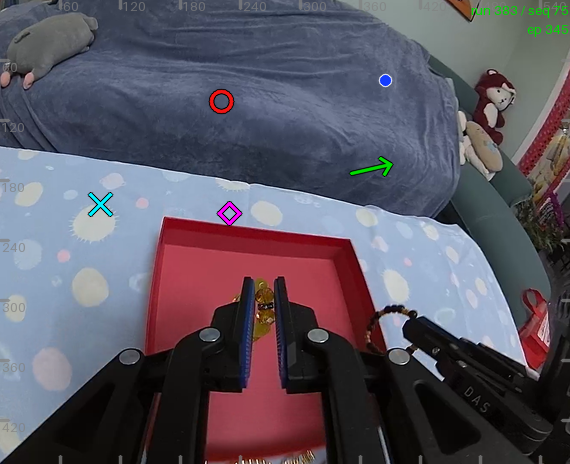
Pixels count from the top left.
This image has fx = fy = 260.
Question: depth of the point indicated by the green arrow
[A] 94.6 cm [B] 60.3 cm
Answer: A

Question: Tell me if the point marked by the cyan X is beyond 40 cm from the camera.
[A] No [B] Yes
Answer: A

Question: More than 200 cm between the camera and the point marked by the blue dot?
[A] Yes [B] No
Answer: B

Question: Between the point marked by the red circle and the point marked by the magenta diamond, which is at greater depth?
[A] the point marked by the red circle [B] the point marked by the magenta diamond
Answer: A

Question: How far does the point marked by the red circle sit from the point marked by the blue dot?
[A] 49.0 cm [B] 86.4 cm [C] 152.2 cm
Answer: B

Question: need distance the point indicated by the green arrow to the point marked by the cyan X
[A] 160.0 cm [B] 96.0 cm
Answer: B

